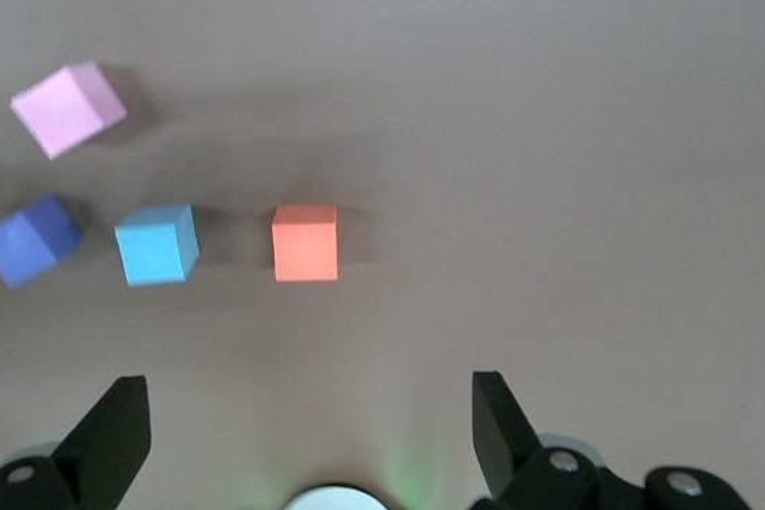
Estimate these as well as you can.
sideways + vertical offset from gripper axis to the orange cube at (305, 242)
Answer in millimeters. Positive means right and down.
[-27, 41]
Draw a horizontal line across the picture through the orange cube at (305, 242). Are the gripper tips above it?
no
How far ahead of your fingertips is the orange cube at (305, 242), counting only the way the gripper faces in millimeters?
372
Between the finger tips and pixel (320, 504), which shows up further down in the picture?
pixel (320, 504)
